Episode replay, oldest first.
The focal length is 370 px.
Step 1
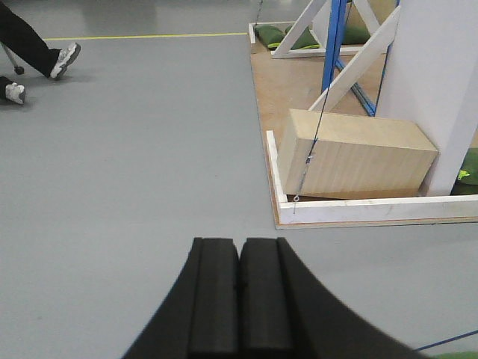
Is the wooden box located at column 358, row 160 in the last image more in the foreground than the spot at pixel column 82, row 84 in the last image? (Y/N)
Y.
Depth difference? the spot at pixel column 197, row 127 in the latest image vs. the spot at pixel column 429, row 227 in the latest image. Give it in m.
0.65 metres.
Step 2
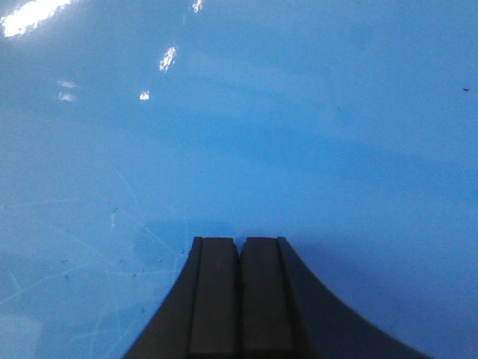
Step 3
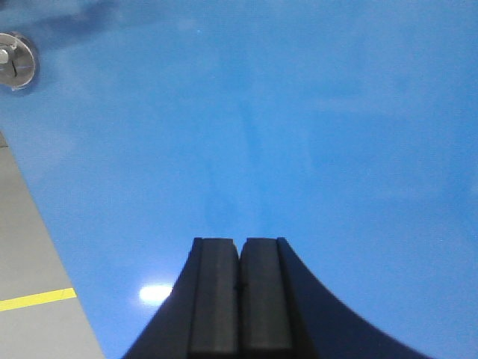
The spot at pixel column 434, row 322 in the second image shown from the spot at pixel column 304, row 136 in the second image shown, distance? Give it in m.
0.08 metres.
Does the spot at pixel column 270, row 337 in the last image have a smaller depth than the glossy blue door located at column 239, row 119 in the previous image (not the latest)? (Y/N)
Y.
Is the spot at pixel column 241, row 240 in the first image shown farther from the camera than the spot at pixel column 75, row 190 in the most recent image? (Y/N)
Y.
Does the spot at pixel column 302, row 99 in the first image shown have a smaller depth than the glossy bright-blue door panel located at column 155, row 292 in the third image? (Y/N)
N.
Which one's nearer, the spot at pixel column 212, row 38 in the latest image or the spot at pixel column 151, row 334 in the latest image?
The spot at pixel column 151, row 334 in the latest image.
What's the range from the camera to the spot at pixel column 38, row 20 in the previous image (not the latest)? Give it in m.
0.13 metres.
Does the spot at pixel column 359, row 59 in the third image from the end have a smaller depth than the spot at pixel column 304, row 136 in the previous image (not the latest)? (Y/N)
N.
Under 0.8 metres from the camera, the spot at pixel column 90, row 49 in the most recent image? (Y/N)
Y.
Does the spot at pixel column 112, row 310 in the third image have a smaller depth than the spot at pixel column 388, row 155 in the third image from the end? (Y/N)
Y.
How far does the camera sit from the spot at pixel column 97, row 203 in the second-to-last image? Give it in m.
0.13 metres.
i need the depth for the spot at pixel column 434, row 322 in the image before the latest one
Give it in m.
0.13 metres.
